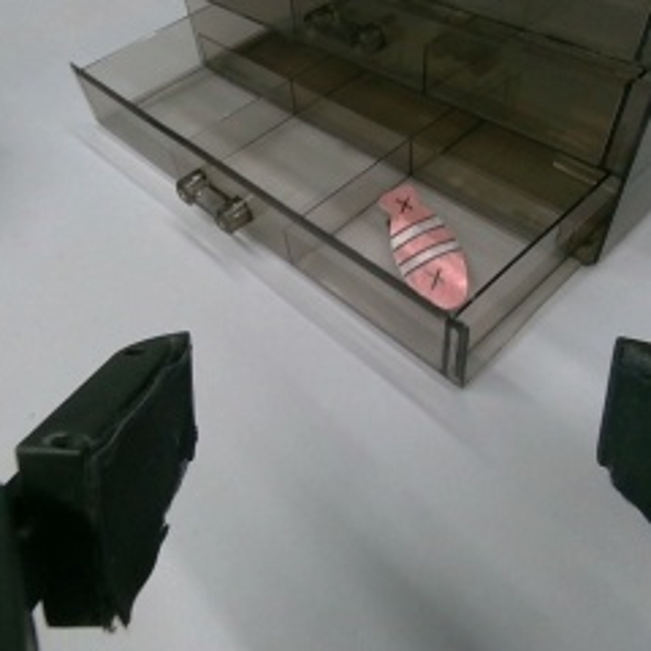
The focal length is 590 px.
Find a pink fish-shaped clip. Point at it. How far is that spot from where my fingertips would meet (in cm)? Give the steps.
Where the fingertips would meet: pixel (384, 370), depth ≈ 11.2 cm
Pink fish-shaped clip: pixel (424, 245), depth ≈ 20.8 cm
Forward = object depth - fingertip depth = 20.8 - 11.2 = 9.6 cm
Right of the fingertips ≈ 2.2 cm
Down from the fingertips ≈ -3.7 cm
Straight-line distance = √(forward² + right² + down²) = √(9.6² + 2.2² + (-3.7)²) = 10.5 cm
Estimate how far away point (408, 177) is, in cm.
24.0
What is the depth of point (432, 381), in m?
0.182
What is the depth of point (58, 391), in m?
0.191
